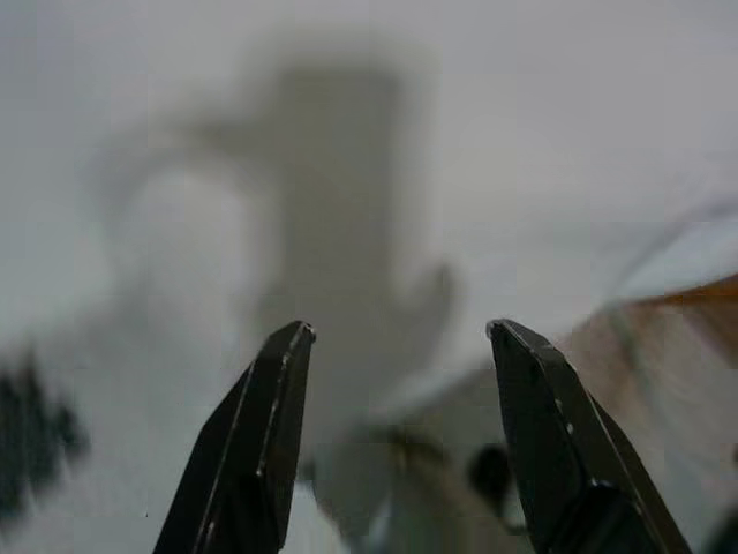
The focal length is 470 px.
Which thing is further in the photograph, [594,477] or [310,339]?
[310,339]

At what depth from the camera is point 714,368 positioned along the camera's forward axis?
2.839 ft

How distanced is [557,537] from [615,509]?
15 mm

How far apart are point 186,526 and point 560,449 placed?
5.7 centimetres

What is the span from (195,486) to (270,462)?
11 millimetres

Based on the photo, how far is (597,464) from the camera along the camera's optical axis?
0.229 ft

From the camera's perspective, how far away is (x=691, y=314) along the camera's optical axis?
866 millimetres

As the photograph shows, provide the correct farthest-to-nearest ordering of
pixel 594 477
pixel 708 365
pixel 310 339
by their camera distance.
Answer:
pixel 708 365
pixel 310 339
pixel 594 477

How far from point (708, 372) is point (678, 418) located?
0.338 ft

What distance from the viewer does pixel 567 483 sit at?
7.3 cm

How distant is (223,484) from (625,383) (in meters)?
0.928

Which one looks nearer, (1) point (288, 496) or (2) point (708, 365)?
(1) point (288, 496)

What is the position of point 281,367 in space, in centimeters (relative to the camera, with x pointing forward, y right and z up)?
(8.7, -1.7, -1.7)

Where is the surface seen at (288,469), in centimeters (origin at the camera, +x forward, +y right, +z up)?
(8.4, -1.5, -3.5)

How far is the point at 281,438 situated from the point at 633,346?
920mm

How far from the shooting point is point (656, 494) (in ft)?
0.222

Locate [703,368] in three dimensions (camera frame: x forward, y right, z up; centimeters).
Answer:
(86.3, 61.0, -17.2)

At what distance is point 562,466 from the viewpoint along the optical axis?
7.4 cm

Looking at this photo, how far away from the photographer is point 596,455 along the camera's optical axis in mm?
71

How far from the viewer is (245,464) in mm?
70

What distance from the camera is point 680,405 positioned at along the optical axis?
85.6 cm

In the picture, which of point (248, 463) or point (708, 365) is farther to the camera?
point (708, 365)

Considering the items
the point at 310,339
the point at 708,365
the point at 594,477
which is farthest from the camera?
the point at 708,365
